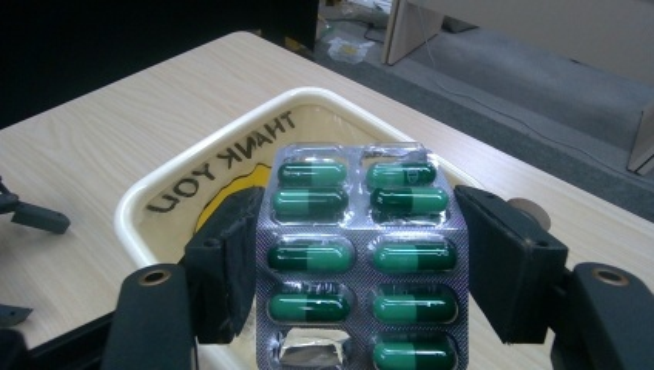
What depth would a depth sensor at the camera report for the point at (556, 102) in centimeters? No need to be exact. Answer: Approx. 160 cm
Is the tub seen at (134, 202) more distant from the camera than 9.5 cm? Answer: Yes
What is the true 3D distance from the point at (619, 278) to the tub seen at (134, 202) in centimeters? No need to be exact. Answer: Approx. 19 cm
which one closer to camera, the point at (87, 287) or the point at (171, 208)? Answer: The point at (171, 208)
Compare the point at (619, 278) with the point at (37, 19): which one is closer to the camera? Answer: The point at (619, 278)
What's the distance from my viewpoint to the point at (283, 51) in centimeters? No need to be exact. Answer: Approx. 56 cm
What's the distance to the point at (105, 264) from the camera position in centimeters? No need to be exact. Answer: Approx. 30 cm
